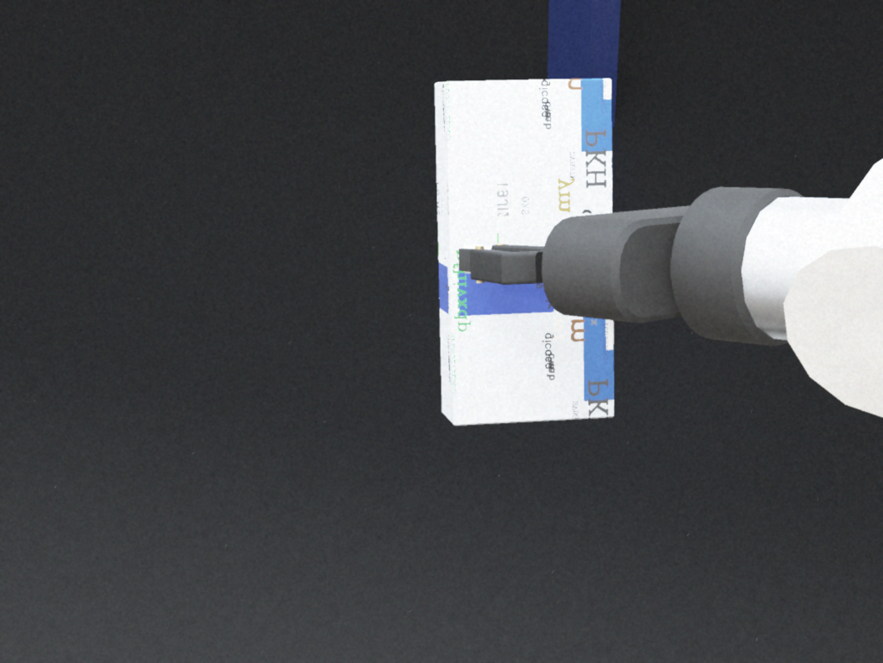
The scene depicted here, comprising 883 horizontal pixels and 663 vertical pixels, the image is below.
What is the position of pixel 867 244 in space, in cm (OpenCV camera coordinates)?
(17.4, -3.5, 69.0)

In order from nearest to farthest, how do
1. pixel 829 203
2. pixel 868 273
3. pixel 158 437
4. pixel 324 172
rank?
pixel 868 273
pixel 829 203
pixel 158 437
pixel 324 172

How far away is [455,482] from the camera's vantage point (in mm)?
2236

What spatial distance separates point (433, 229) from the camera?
269.6cm

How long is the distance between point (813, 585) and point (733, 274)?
1.389 m

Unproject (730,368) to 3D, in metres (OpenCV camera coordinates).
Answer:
(0.411, 0.052, 2.410)

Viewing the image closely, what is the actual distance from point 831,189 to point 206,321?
3.404 feet

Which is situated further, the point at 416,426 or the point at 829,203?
the point at 416,426

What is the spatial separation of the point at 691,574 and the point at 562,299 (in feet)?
4.444

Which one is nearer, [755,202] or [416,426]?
[755,202]

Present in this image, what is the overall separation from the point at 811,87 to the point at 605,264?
7.715 ft

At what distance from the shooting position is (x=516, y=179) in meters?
0.892

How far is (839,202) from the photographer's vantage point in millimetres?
757

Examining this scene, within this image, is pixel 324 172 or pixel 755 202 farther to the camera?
pixel 324 172

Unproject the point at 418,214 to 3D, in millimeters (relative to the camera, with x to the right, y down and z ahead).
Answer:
(-37, -188, 2729)

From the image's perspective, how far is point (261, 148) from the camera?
289.5cm

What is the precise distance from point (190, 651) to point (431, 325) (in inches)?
26.88

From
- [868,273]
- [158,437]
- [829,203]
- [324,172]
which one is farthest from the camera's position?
[324,172]

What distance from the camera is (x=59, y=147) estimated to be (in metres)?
2.912

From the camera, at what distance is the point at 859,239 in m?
0.697

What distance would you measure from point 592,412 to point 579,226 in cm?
14.9

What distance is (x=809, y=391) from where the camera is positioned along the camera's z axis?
2.366 m

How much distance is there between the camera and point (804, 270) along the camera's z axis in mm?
712
